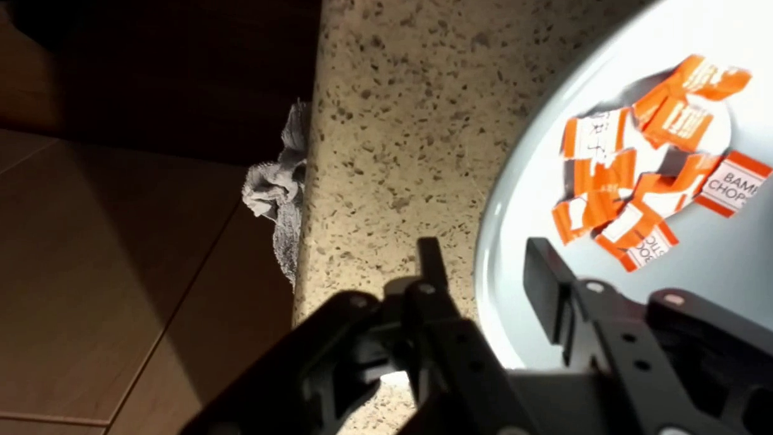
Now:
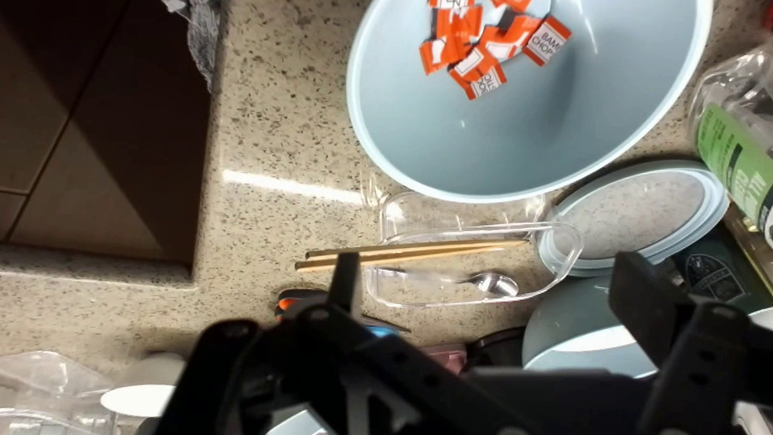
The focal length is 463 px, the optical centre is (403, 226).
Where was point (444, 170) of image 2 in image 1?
hidden
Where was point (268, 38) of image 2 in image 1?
[358, 230]
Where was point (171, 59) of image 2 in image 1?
[268, 260]
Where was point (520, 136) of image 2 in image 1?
hidden
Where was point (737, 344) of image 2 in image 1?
on the gripper
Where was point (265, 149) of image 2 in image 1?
hidden
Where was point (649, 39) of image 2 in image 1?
out of view
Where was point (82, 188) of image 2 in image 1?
[164, 412]
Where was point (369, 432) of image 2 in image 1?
on the gripper
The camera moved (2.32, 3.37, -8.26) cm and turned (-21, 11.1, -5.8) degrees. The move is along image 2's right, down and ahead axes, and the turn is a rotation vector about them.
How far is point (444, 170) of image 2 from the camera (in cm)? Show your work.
Same point in image 1: hidden, so can't triangulate
Depth by eye ≈ 32.6 cm
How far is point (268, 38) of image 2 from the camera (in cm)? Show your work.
Same point in image 1: (358, 230)
Lens distortion: small
Corrected for the turn = (358, 230) rotated by (21, -11.1, 5.8) degrees = (266, 39)
Shift in x = 266 - 268 = -2 px, too small to triangulate
Depth by eye ≈ 29.2 cm
